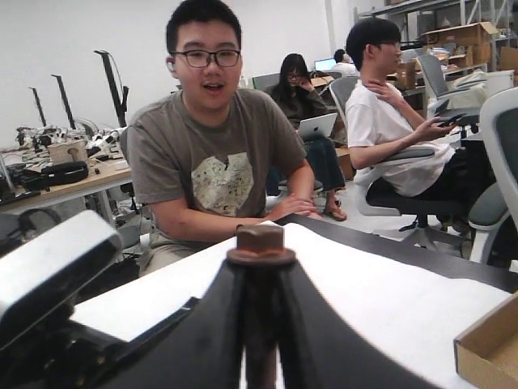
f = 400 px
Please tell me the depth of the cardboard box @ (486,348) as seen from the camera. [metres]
Approx. 0.412 m
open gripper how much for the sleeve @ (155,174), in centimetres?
Approx. 10.8 cm
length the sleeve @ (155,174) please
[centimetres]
Approx. 19.4 cm
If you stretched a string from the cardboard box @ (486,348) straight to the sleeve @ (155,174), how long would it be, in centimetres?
Approx. 79.3 cm
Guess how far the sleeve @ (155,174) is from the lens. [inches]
Approx. 39.5 in
